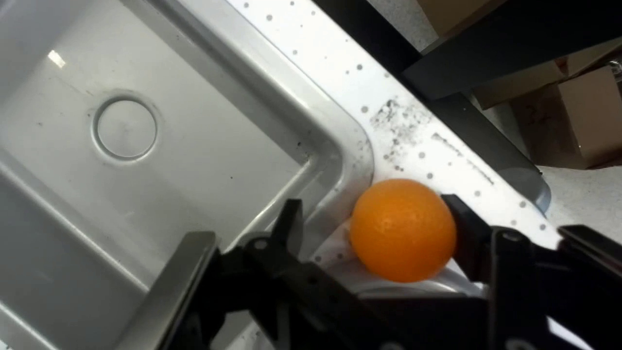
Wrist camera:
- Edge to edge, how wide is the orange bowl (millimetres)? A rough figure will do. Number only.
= 42
